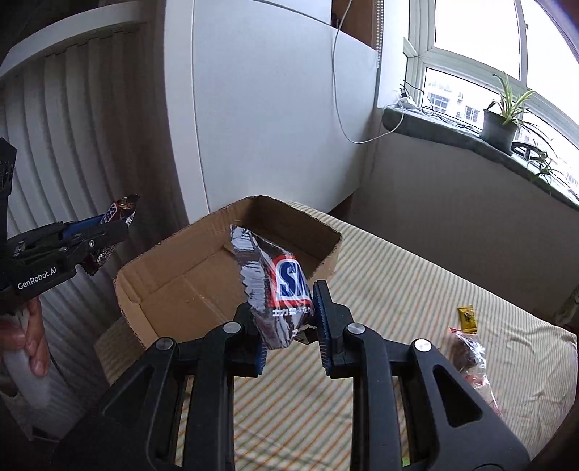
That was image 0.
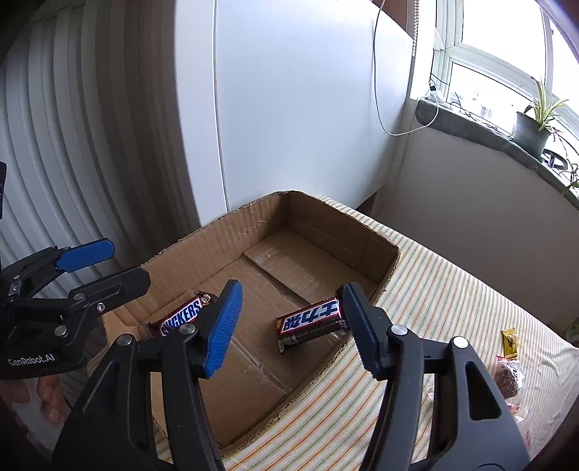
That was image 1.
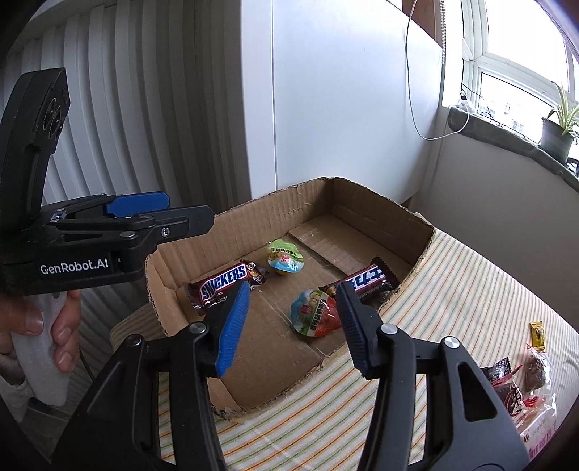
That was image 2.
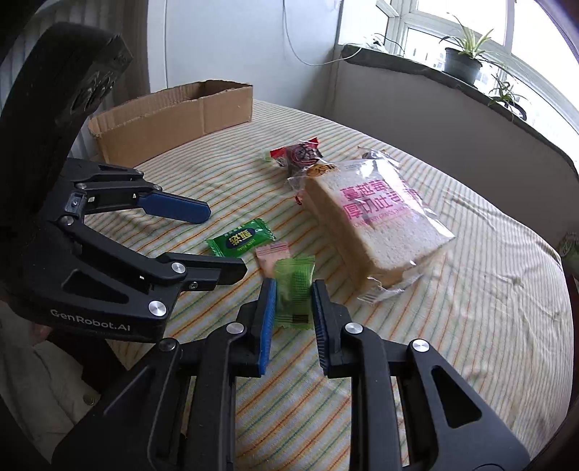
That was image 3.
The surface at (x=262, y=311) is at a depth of 9 centimetres.
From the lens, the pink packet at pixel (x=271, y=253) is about 15 centimetres away.
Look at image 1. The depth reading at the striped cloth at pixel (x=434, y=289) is 24 centimetres.
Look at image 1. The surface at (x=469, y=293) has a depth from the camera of 23 centimetres.
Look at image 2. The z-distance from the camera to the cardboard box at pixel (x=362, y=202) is 28 centimetres.
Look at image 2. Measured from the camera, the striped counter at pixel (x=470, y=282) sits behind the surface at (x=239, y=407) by 9 centimetres.
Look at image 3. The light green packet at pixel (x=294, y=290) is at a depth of 12 centimetres.
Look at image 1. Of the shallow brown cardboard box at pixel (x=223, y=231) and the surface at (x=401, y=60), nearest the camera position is the shallow brown cardboard box at pixel (x=223, y=231).
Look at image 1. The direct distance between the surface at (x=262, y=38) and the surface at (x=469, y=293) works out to 40 centimetres.
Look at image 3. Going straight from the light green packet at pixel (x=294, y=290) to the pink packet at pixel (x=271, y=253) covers 4 centimetres.
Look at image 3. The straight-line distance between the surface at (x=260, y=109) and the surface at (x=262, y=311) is 41 centimetres.
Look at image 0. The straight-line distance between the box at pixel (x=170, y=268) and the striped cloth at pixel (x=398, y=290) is 32 centimetres.
